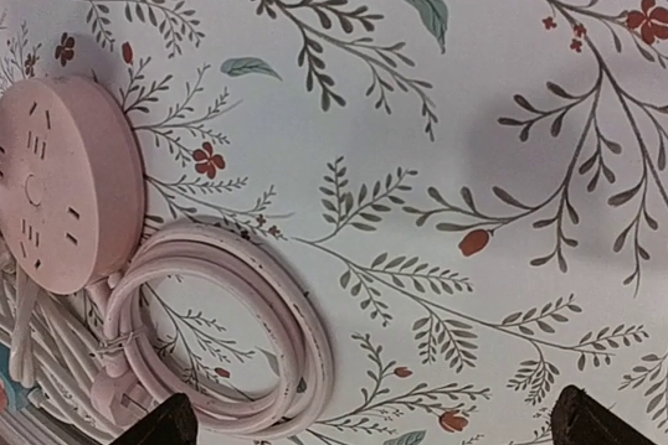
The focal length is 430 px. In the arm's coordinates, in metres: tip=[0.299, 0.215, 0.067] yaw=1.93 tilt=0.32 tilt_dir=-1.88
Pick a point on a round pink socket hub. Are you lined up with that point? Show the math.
Round pink socket hub: pixel (65, 198)
Spot straight below the gripper: (413, 311)
Error right in the image: about -0.135 m
Error up in the image: about 0.043 m
Image right, in the arm's axes = (cos(yaw), sin(yaw)) = (cos(1.93), sin(1.93)) = (-0.352, 0.936)
Image up, in the arm's axes = (-sin(yaw), cos(yaw)) = (-0.936, -0.352)
Move = error right * image right + error up * image up = -0.135 * (-0.352, 0.936) + 0.043 * (-0.936, -0.352) = (0.007, -0.141) m
New position = tip + move = (0.299, 0.215) + (0.007, -0.141) = (0.306, 0.074) m
Length of the move = sqrt(0.007^2 + (-0.141)^2) = 0.141 m
Lined up (within 0.02 m)? 0.141 >= 0.02, so no
